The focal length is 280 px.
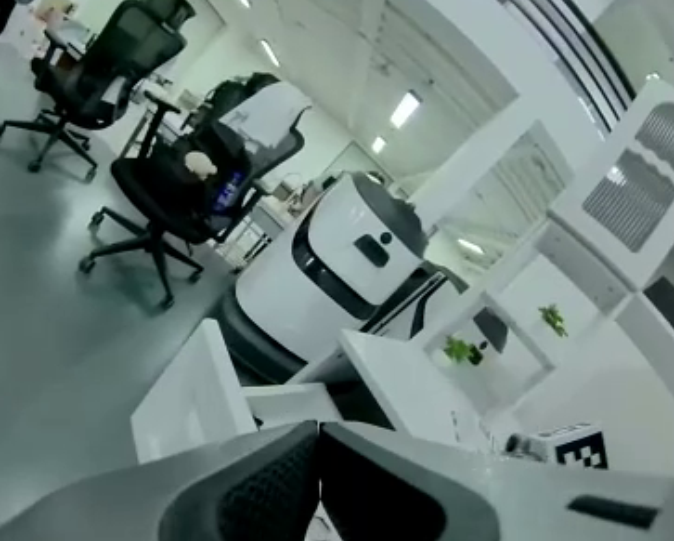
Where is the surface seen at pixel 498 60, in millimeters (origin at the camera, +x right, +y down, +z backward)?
(1163, -1490, -1614)

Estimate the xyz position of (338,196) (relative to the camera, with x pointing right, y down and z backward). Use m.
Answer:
(0.010, -0.320, -1.190)

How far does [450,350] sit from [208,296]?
1266mm

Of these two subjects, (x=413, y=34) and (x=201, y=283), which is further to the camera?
(x=413, y=34)

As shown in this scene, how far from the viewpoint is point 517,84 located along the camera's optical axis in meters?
1.652

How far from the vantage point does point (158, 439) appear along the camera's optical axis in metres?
0.243

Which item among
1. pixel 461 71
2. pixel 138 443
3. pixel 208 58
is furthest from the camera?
pixel 208 58

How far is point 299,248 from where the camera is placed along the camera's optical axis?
1.170 meters

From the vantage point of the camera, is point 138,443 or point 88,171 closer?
point 138,443

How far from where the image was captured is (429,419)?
424 mm

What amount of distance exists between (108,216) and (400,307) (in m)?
1.715

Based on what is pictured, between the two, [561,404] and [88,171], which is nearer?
[561,404]

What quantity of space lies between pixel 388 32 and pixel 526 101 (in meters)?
1.795

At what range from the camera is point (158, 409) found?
0.256 meters

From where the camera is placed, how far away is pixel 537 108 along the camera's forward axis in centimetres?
168.4

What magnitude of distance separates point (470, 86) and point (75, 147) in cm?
327.5

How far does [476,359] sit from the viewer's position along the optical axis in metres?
1.360

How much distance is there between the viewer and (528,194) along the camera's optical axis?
9.385ft

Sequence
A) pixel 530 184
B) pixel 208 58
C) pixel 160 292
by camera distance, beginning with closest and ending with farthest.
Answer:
pixel 160 292, pixel 530 184, pixel 208 58

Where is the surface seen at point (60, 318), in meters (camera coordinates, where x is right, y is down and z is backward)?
(-0.941, 0.154, -0.690)

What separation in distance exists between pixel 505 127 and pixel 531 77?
1.578 feet

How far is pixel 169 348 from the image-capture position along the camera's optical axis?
0.995 m

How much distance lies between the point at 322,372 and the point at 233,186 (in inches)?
43.35
